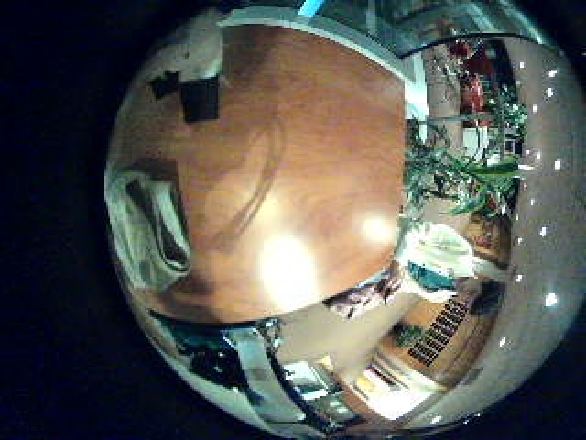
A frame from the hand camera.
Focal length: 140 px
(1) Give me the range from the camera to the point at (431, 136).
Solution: about 76.9 in
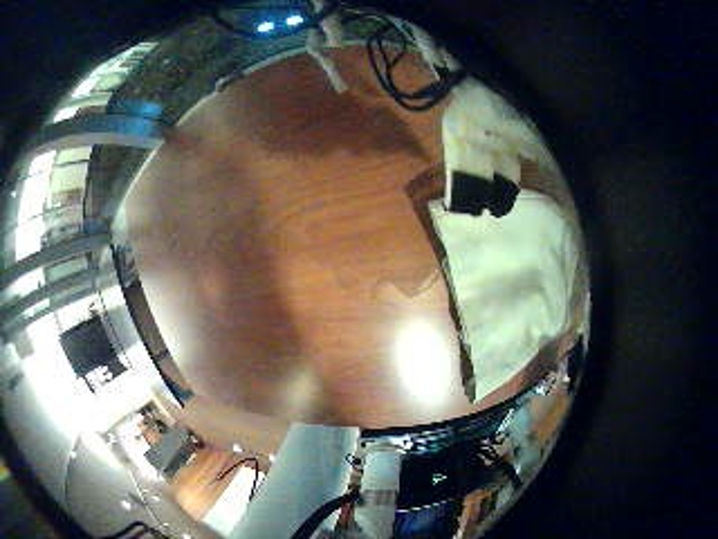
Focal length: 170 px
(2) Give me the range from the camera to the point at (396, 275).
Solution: about 6.0 in
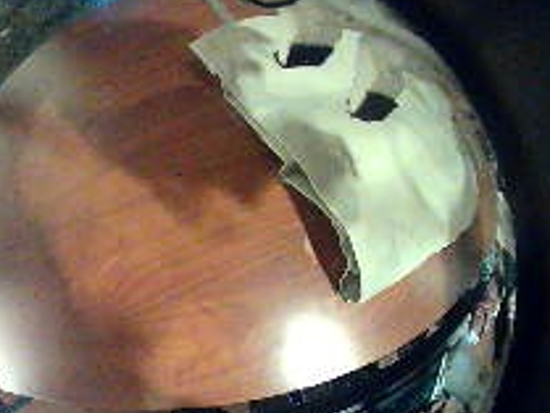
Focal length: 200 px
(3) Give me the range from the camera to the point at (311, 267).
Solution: about 6.6 in
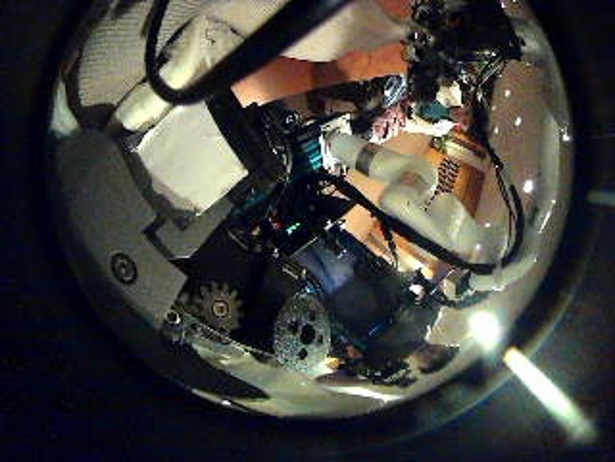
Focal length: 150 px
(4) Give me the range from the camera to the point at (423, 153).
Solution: about 176.1 in
